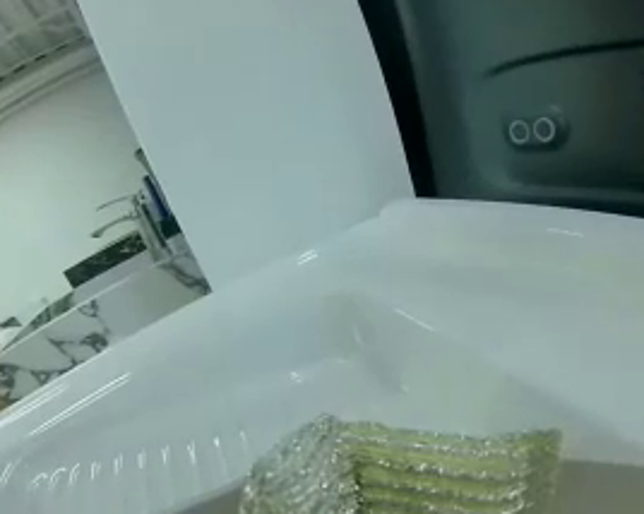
**Question:** Estimate how far pixel (402, 491) lies from pixel (349, 150) in the physical scene. [cm]
**Answer:** 32.3

**Question:** Estimate how far pixel (255, 147) lies from pixel (594, 373) in the physical scene. [cm]
**Answer:** 30.6

**Question:** Estimate how far pixel (508, 145) lies from pixel (215, 106) in the physical scene. [cm]
**Answer:** 26.1

**Question:** Range to pixel (255, 147)? [cm]
**Answer:** 33.4

**Question:** Pixel (111, 395) — depth? [cm]
**Answer:** 23.1

